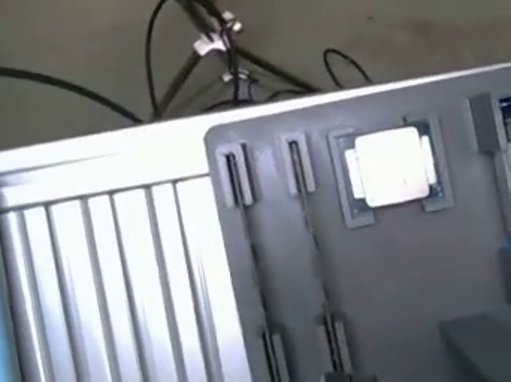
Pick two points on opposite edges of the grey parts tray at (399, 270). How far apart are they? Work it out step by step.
True span ≈ 16.5 cm
Edge pixels: (235, 290), (504, 240)
Apparent span = sqrt((504 - 235)^2 + (290 - 240)^2) = 274 px
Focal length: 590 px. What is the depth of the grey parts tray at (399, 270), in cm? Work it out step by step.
Distance = focal length * true span / apparent span = 590 * 16.5 / 274 = 35.5 cm
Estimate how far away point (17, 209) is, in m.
0.358
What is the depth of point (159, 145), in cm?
36.1
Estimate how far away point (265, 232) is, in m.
0.352
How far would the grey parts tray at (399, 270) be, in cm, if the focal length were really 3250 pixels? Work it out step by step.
Distance = focal length * true span / apparent span = 3250 * 16.5 / 274 = 195.7 cm
